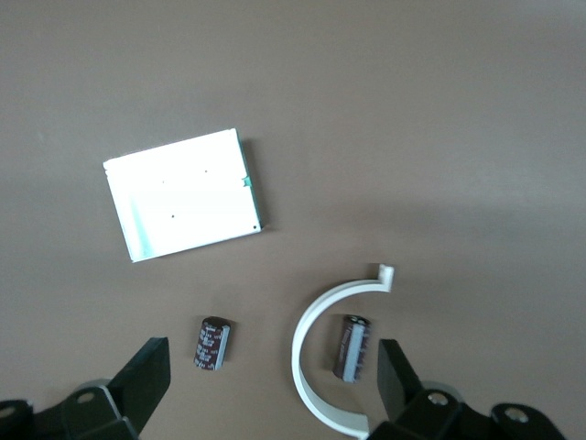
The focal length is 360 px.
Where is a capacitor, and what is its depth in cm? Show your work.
Position in the image: (211, 342)
Edge pixels: (205, 369), (218, 317)
Size in pixels = sqrt((218 - 205)^2 + (369 - 317)^2) = 54 px
Physical size: about 5.3 cm
Distance from the camera = focal length * physical size / size in pixels = 360 * 5.3 / 54 = 35.3 cm
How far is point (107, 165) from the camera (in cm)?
33.1
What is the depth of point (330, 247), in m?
0.377
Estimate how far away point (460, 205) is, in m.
0.371
